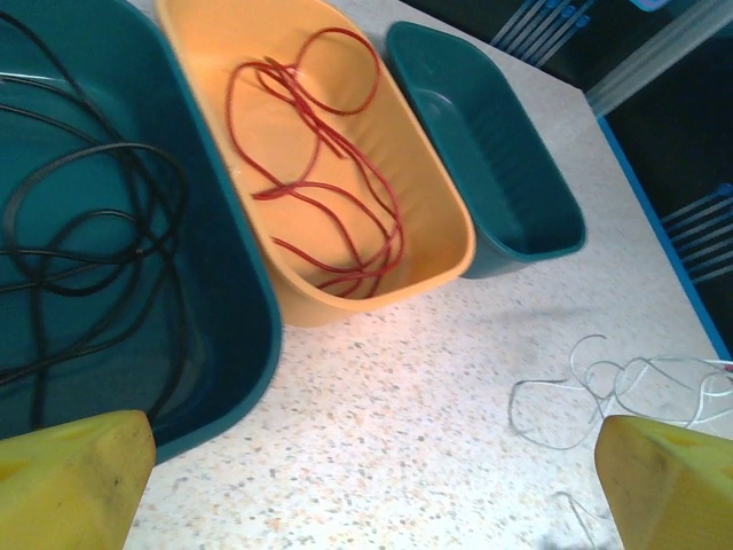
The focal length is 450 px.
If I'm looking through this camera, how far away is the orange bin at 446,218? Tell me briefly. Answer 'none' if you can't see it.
The depth of the orange bin at 446,218 is 324 millimeters.
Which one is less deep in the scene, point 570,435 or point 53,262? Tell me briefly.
Out of point 570,435 and point 53,262, closest to the camera is point 53,262.
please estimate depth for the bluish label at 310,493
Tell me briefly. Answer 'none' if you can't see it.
none
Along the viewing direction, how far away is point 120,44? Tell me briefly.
From the viewpoint of this photo, point 120,44 is 249 millimeters away.
